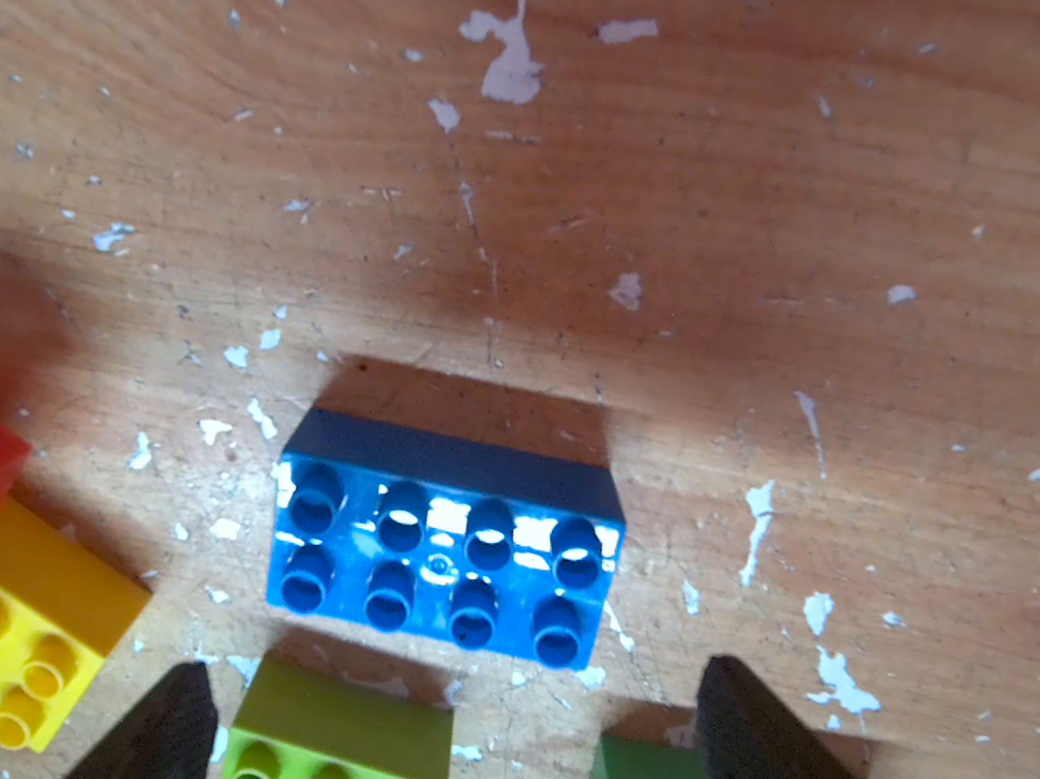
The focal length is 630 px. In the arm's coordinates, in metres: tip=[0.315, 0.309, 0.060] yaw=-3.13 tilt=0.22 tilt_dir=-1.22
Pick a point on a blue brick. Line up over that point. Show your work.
Blue brick: pixel (446, 557)
Going straight down, the gripper lands at: (474, 598)
Gap right in the image ≈ -0.005 m
Gap up in the image ≈ 0.007 m
Image right, in the arm's axes = (cos(yaw), sin(yaw)) = (cos(-3.13), sin(-3.13)) = (-1.000, -0.012)
Image up, in the arm's axes = (-sin(yaw), cos(yaw)) = (0.012, -1.000)
Move = gap right × image right + gap up × image up = -0.005 × (-1.000, -0.012) + 0.007 × (0.012, -1.000) = (0.005, -0.007) m
Goal = tip + move = (0.315, 0.309) + (0.005, -0.007) = (0.320, 0.302) m
Length of the move = √(0.005² + (-0.007)²) = 0.009 m
Lined up already (within 0.02 m)? 0.009 < 0.02, so yes
